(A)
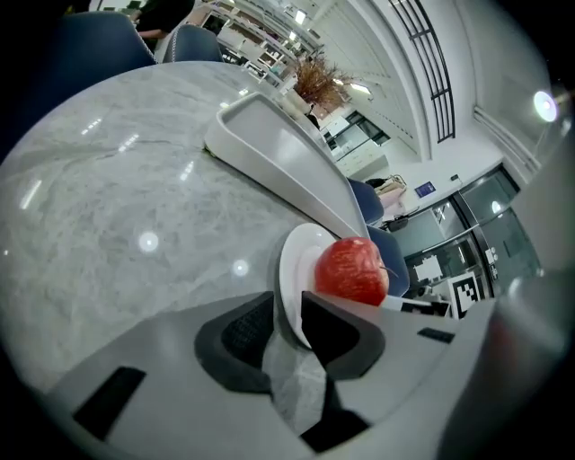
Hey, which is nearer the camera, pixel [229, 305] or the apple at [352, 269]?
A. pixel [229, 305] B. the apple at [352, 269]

A

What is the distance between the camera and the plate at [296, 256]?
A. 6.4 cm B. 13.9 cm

B

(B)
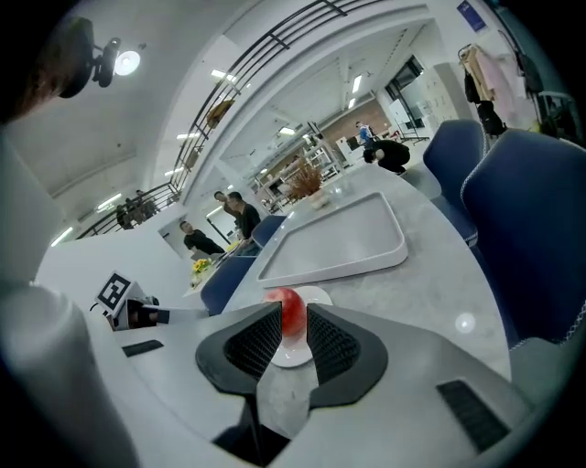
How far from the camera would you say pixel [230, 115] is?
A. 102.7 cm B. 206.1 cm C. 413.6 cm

B

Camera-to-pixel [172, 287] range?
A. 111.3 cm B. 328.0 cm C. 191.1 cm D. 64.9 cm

C

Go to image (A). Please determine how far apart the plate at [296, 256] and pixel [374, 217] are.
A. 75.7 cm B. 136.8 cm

A

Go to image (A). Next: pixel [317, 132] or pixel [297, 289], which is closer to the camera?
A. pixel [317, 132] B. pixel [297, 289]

B

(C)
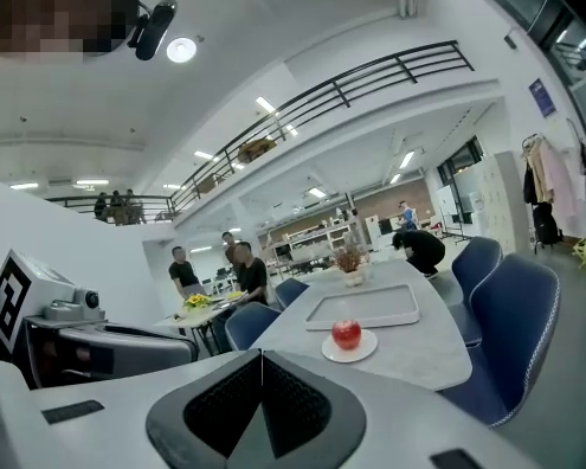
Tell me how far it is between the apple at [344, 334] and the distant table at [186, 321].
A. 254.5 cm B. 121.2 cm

B

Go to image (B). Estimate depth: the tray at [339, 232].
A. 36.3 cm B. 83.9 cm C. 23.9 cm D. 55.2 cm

A

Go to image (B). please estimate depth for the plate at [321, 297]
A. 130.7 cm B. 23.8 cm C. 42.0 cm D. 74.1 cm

B

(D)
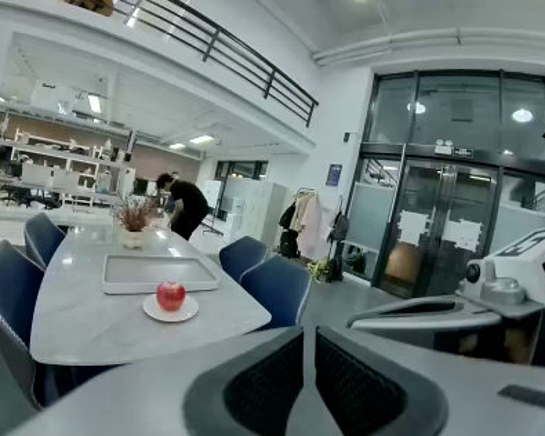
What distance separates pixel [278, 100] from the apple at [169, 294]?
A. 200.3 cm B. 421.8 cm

B

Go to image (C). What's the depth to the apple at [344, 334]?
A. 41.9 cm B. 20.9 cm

A

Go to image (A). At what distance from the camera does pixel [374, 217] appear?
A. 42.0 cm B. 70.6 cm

B

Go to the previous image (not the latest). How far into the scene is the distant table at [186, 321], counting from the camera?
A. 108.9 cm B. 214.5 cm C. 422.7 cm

A

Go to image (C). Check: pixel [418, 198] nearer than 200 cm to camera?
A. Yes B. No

B

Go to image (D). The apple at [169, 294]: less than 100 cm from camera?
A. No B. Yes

B

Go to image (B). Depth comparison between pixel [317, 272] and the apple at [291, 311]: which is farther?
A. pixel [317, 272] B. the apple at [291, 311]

A

